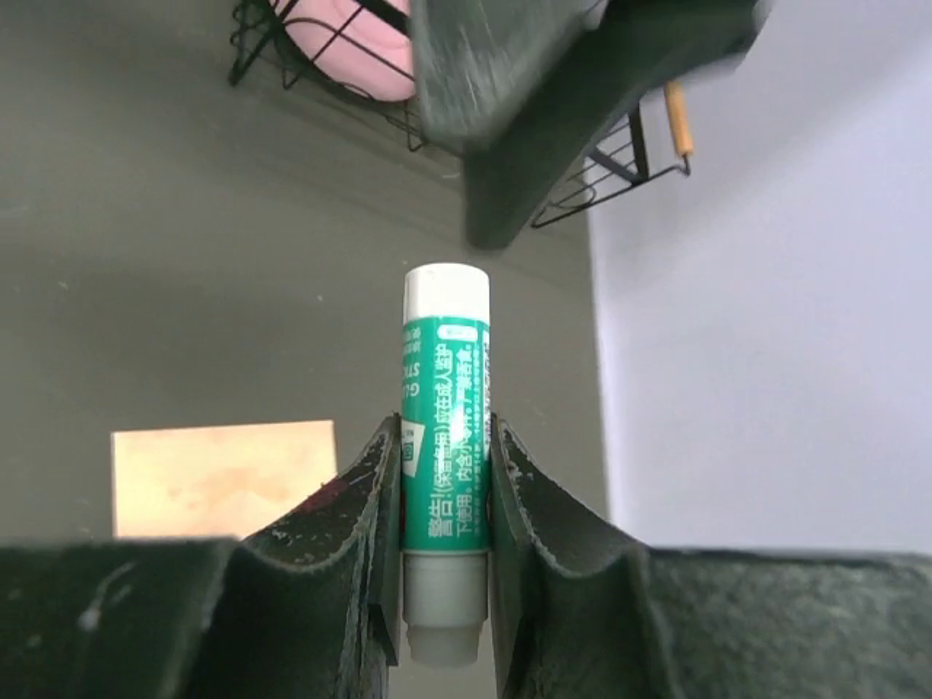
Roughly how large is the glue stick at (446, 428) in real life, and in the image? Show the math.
Physical size ≈ 8.3 cm
Edges: (446, 264), (446, 666)
Size in the image = 666 − 264 = 402 px
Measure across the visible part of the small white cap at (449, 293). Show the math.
Physical size ≈ 1.8 cm
Edges: (405, 292), (488, 294)
Size in the image = √((488 − 405)² + (294 − 292)²) = 83 px
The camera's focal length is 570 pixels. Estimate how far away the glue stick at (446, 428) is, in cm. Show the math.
Distance = focal length × physical size / size in the image = 570 × 8.3 / 402 = 11.8 cm
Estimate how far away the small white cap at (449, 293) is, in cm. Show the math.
Distance = focal length × physical size / size in the image = 570 × 1.8 / 83 = 12.4 cm
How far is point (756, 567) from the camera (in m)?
0.03
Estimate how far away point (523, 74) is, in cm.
13.4
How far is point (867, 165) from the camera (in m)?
0.59
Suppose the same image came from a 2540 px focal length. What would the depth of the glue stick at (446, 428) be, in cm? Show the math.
Distance = focal length × physical size / size in the image = 2540 × 8.3 / 402 = 52.4 cm
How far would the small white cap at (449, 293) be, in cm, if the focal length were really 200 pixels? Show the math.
Distance = focal length × physical size / size in the image = 200 × 1.8 / 83 = 4.3 cm
